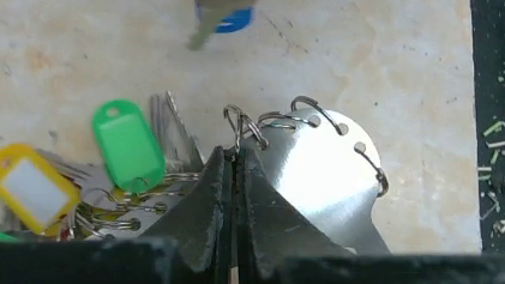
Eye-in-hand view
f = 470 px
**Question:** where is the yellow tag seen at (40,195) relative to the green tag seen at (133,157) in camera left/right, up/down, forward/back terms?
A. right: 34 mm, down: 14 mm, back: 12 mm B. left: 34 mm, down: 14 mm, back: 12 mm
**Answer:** B

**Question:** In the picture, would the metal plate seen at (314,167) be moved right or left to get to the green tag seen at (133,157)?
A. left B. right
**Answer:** A

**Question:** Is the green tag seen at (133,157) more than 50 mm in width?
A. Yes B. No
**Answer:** B

